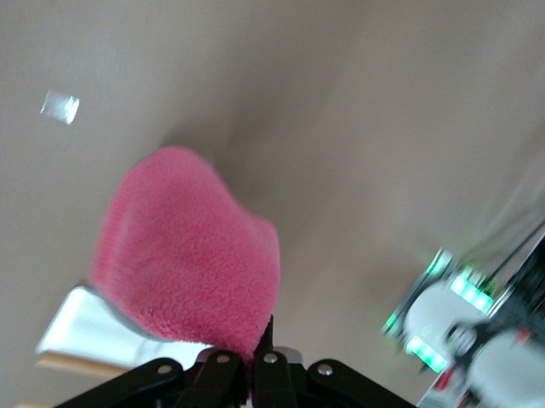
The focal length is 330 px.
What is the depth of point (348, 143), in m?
0.488
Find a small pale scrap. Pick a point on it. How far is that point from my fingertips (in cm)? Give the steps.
Where the fingertips would meet: at (254, 332), depth ≈ 16.4 cm
Small pale scrap: at (60, 106), depth ≈ 35.5 cm
Forward = object depth - fingertip depth = 35.5 - 16.4 = 19.1 cm
Right of the fingertips ≈ -22.3 cm
Down from the fingertips ≈ -17.2 cm
Distance = sqrt(forward^2 + right^2 + down^2) = sqrt(19.1^2 + (-22.3)^2 + (-17.2)^2) = 34.0 cm
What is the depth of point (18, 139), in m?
0.352
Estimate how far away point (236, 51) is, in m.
0.397
